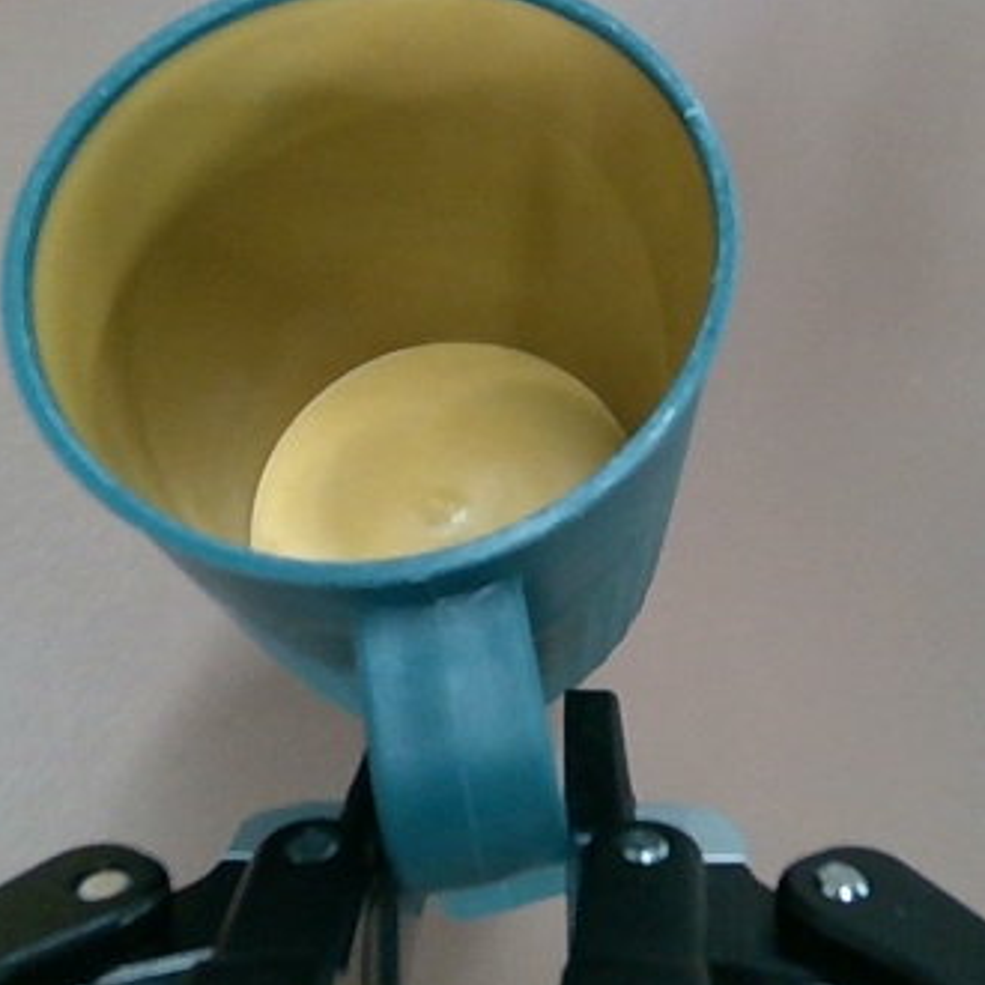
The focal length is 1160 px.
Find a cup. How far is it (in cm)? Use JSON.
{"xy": [380, 159], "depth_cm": 17.1}
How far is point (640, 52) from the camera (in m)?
0.14
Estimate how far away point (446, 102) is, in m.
0.16
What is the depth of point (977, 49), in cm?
58.2
